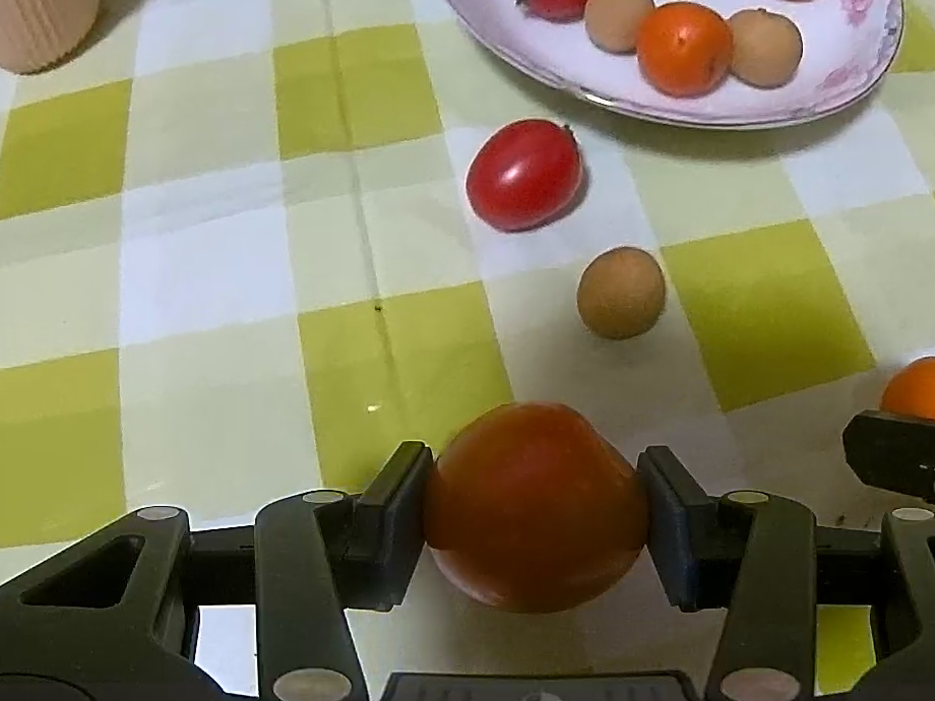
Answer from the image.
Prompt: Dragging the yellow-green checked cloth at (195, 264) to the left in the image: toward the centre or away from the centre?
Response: away from the centre

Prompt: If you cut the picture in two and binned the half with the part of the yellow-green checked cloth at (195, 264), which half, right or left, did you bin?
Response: left

